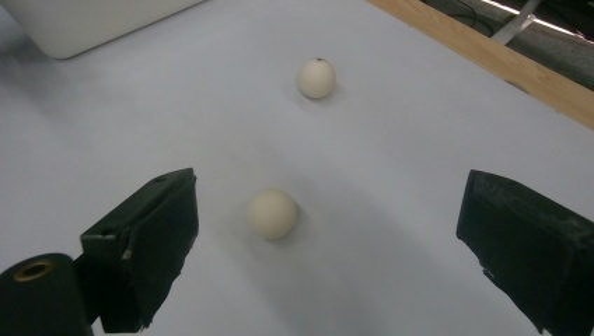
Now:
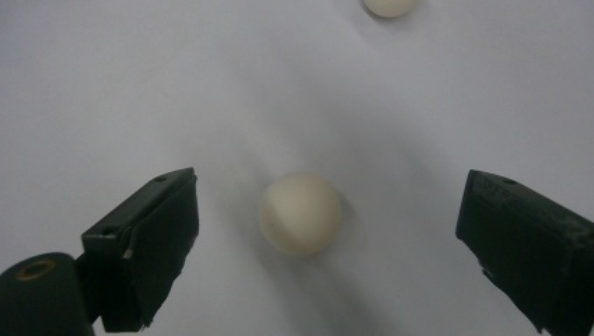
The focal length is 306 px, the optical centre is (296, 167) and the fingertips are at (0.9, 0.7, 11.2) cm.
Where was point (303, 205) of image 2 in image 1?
[276, 207]
